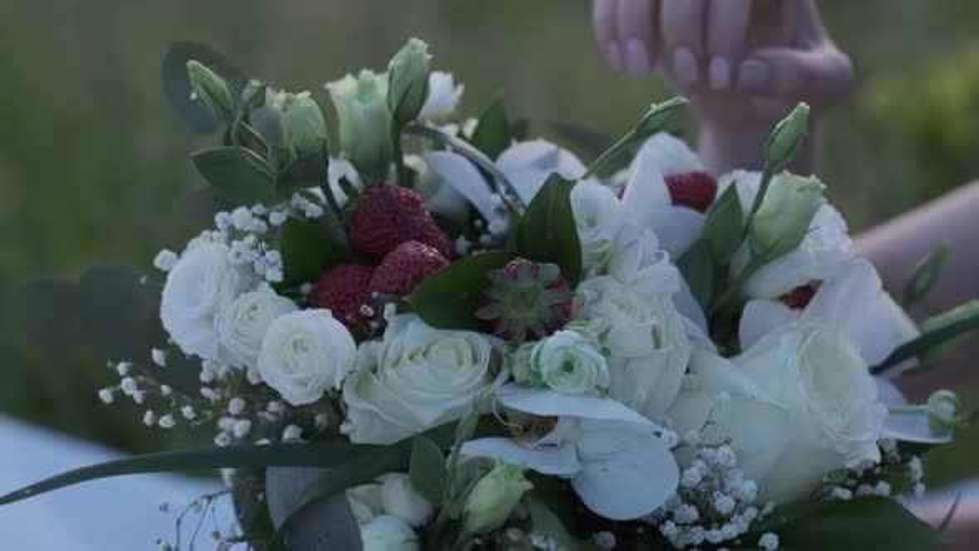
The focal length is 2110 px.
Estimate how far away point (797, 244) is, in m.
0.764
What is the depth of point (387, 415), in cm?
69.8
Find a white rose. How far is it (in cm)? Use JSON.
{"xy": [787, 409], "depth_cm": 71.9}
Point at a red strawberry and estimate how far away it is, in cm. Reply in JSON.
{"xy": [394, 223], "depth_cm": 73.2}
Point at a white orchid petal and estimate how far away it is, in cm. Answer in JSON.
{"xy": [568, 405], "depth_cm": 67.4}
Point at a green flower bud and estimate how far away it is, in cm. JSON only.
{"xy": [364, 121], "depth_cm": 77.3}
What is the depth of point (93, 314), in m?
0.800
